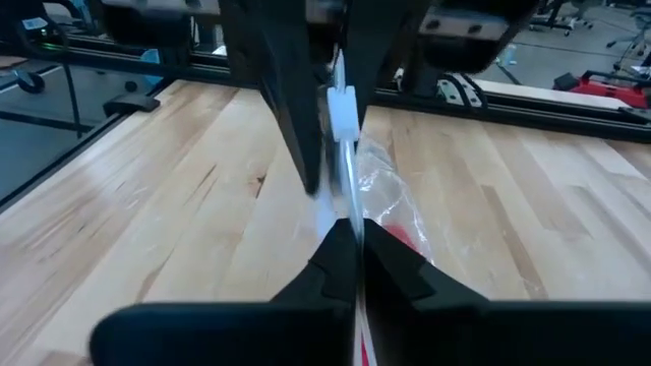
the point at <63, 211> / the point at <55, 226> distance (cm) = 1.6
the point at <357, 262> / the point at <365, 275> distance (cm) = 1.0
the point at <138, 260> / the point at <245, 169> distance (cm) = 12.9
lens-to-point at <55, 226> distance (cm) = 24.7
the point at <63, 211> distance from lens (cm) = 25.9
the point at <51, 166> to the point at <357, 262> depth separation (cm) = 22.3
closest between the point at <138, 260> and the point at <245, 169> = point at <138, 260>
